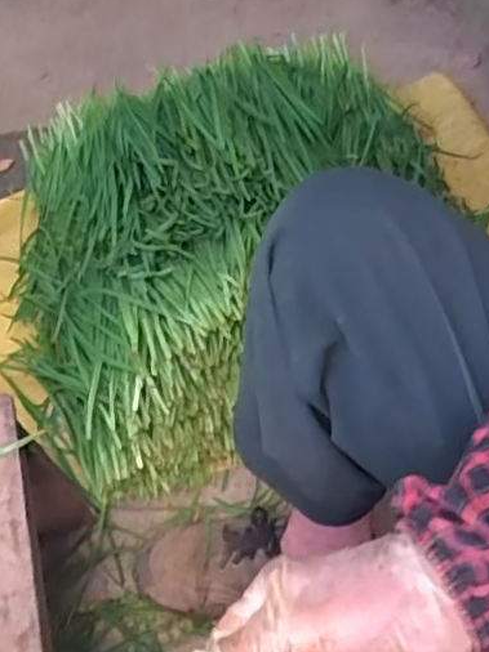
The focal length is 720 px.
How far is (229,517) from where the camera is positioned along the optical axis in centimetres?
83.2

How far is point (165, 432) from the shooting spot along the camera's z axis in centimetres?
80.3

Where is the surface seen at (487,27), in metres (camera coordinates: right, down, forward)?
(0.450, -0.555, 1.318)

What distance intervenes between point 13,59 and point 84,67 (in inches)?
5.63

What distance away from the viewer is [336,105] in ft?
3.285

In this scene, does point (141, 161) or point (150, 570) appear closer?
point (150, 570)

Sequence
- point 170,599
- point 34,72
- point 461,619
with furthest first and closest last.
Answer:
point 34,72
point 170,599
point 461,619

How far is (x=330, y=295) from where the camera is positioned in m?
0.436

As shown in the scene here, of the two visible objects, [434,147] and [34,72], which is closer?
[434,147]

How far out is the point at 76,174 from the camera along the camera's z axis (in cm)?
98.0

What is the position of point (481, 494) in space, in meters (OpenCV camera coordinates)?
(0.112, 0.079, 0.342)

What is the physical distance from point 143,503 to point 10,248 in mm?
479

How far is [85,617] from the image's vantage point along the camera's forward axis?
79.1 centimetres

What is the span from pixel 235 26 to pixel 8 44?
17.58 inches

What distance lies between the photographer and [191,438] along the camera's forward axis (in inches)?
31.94

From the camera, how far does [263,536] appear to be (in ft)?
2.438

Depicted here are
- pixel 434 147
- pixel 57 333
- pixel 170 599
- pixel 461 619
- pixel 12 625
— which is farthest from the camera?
pixel 434 147

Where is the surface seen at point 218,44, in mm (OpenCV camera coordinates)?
(-51, -557, 1399)

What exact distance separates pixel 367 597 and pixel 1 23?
1422 millimetres

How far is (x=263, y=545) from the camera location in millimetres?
735

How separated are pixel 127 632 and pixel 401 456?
462 millimetres

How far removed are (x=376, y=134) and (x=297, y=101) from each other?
4.93 inches

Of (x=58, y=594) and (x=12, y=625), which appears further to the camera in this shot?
(x=58, y=594)
